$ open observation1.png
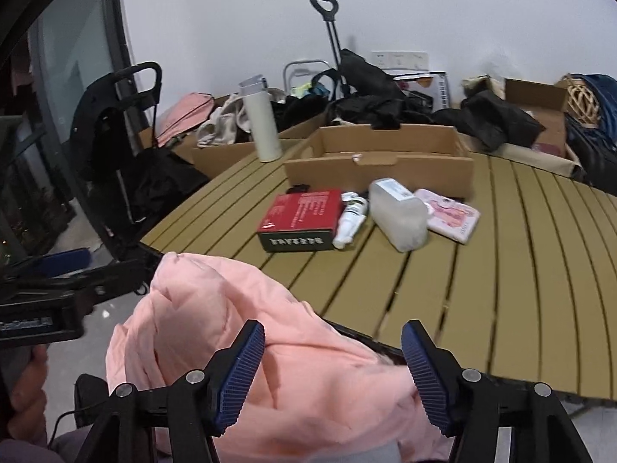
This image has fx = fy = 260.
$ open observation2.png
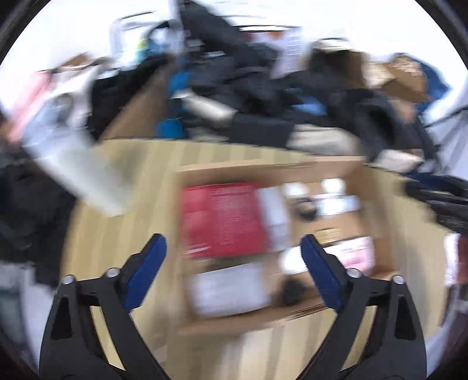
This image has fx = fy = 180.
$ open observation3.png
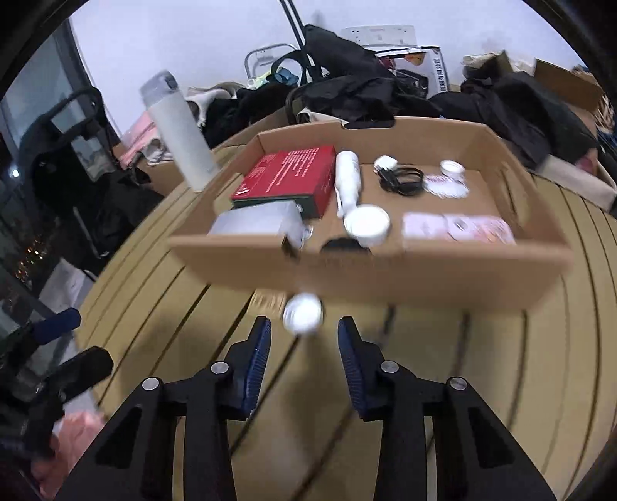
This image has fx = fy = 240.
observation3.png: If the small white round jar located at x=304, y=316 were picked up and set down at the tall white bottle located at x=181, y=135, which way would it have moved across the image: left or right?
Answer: left
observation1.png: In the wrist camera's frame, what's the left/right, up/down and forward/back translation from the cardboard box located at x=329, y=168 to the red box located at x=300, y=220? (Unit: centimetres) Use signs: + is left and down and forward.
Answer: (3.7, 9.4, -6.5)
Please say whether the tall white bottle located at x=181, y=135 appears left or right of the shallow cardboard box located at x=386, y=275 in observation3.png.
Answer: left
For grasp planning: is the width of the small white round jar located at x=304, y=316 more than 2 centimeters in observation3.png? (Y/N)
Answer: Y
